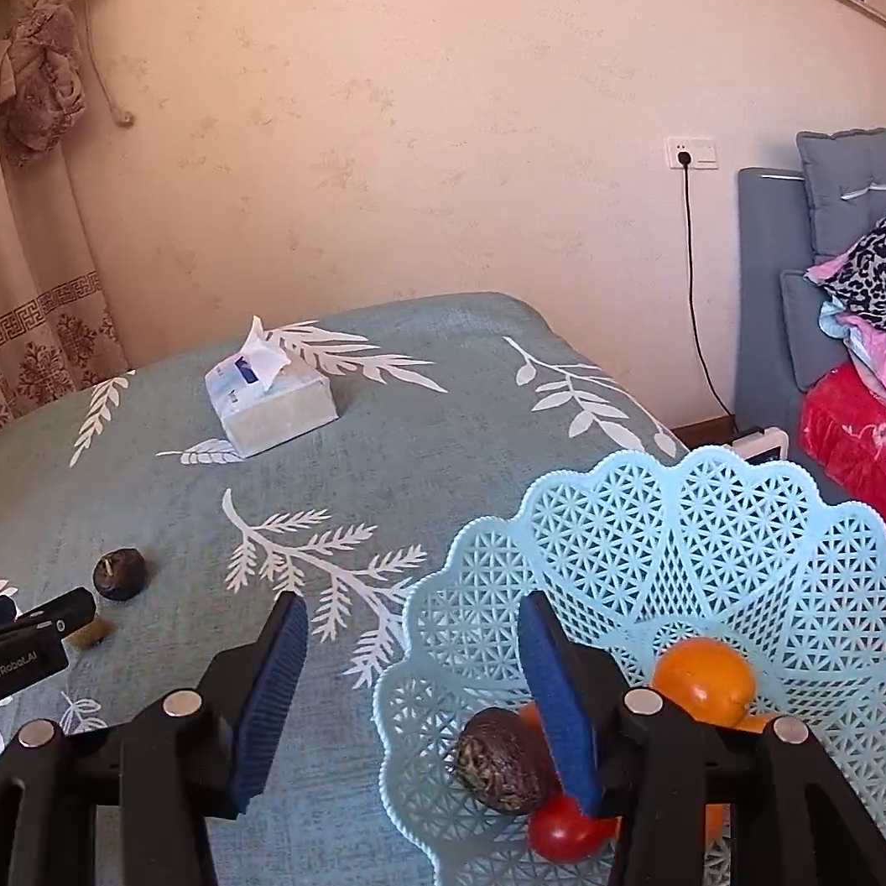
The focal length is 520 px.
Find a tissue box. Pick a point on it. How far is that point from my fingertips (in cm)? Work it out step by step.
Where the fingertips would meet: at (411, 618), depth ≈ 12.9 cm
Tissue box: at (257, 419), depth ≈ 40.2 cm
Forward = object depth - fingertip depth = 40.2 - 12.9 = 27.3 cm
Right of the fingertips ≈ -12.2 cm
Down from the fingertips ≈ -8.2 cm
Total distance = √(forward² + right² + down²) = √(27.3² + (-12.2)² + (-8.2)²) = 31.0 cm
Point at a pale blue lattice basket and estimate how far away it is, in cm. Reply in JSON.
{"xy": [644, 555], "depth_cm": 22.4}
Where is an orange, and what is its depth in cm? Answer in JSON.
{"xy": [705, 677], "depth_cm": 15.1}
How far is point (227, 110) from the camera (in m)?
0.885
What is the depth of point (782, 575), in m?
0.182
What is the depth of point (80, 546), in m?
0.354
